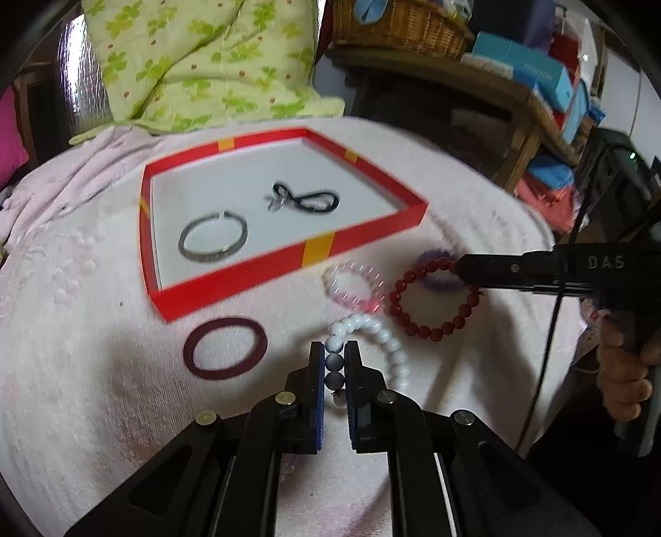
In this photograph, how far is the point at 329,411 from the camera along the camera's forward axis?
13.4 cm

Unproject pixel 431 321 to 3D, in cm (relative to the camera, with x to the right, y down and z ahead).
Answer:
(7.7, 2.9, 18.2)

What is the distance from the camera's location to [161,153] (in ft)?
1.228

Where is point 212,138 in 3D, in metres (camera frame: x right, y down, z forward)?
(-0.240, -0.297, 0.415)

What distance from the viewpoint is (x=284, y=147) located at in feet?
1.161

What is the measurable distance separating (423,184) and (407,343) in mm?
283

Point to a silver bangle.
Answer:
(212, 244)

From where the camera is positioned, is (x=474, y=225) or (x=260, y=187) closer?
(x=260, y=187)

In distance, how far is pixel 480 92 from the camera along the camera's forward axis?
14.85 inches

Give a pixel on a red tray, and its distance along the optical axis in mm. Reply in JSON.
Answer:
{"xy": [364, 237], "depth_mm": 217}

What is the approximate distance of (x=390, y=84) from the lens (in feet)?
2.885

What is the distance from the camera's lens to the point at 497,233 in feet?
0.969

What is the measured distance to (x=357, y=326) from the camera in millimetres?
162

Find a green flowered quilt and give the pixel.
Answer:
(198, 62)

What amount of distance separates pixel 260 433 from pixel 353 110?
125.0cm

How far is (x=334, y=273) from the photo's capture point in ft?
0.655

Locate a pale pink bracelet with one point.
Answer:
[355, 284]

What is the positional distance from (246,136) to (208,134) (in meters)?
0.203

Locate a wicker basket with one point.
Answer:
[396,24]

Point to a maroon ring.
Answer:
(225, 348)

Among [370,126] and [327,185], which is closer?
[327,185]

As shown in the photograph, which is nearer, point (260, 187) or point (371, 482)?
point (371, 482)

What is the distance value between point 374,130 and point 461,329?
0.552 meters
